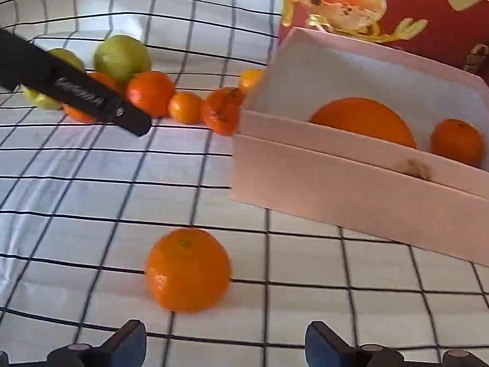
Question: Measuring distance in pixels from the image's bottom edge, which of the mandarin at 456,140 or the larger orange at 188,266 is closer?
Answer: The larger orange

Question: If a tool sweeps the larger orange at 188,266 rightward in the camera image, does the larger orange at 188,266 get closer to the mandarin at 456,140?
Answer: Yes

Question: The arm must reach the mandarin at 456,140, starting from the larger orange at 188,266; which direction across the image is that, right or left?
Answer: Right

